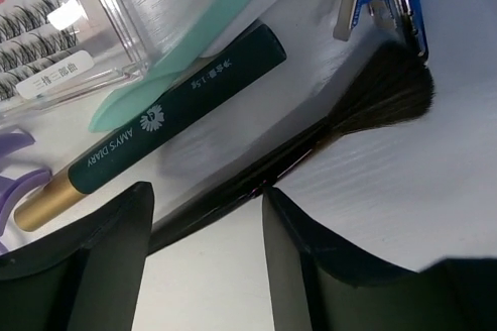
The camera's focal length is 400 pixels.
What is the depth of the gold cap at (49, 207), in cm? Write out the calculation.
True size ≈ 1.3 cm
Edges: (37, 191), (56, 217)
Size in the image = √((56 − 37)² + (217 − 191)²) = 32 px
Distance = focal length × true size ÷ size in the image = 400 × 1.3 ÷ 32 = 16.2 cm
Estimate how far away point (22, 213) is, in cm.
16.9
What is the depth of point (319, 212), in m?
0.17
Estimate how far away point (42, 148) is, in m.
0.16
